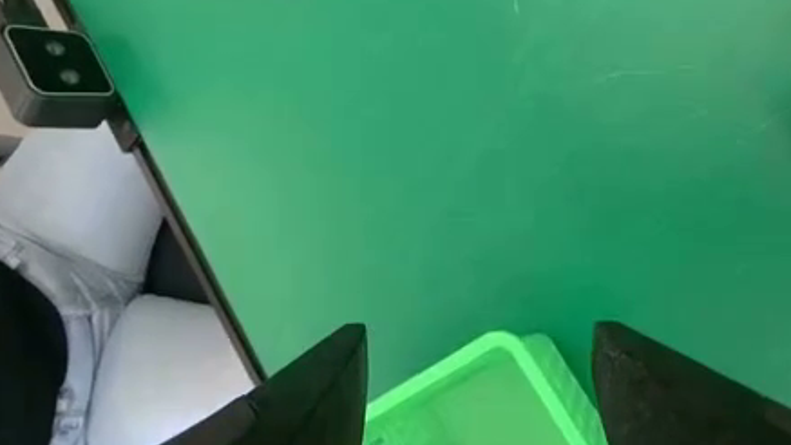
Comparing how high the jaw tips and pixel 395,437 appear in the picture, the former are higher.
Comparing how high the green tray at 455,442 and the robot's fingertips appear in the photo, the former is lower.
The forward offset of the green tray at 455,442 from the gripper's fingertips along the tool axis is 9.9cm.
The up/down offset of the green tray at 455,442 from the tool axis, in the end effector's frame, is 10.2cm down.
